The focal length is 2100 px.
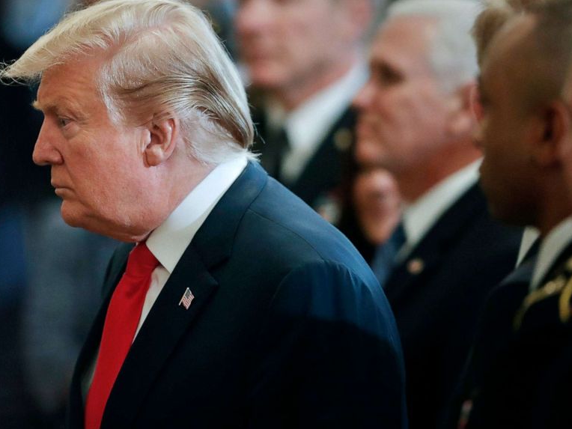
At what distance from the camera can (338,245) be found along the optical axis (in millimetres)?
4733

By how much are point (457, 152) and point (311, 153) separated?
105 inches

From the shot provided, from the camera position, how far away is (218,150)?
497cm

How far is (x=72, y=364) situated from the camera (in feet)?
41.3

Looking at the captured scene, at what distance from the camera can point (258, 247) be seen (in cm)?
462

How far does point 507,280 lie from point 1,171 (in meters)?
9.21

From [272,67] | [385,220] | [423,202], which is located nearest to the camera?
[423,202]

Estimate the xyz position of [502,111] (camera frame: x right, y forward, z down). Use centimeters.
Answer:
(40, 392, -19)

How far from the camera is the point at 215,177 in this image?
4947mm

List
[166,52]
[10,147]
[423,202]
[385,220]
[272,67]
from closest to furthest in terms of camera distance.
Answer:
[166,52]
[423,202]
[385,220]
[272,67]
[10,147]

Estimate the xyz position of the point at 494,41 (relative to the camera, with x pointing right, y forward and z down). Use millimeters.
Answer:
(410, 4137, -340)

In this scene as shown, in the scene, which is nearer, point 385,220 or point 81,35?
point 81,35

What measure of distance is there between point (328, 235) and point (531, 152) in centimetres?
107

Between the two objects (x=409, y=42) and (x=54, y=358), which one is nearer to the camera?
(x=409, y=42)

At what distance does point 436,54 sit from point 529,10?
11.0 ft

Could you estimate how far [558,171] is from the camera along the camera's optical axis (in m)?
3.72

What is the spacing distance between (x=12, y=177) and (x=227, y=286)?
28.0 ft

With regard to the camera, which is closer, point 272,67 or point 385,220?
point 385,220

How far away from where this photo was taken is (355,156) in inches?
353

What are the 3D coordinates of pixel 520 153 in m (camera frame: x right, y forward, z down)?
(0.42, 3.80, -0.11)

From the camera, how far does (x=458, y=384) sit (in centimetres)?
430

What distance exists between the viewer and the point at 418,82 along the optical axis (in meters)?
7.47

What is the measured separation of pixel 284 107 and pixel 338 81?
1.08 ft
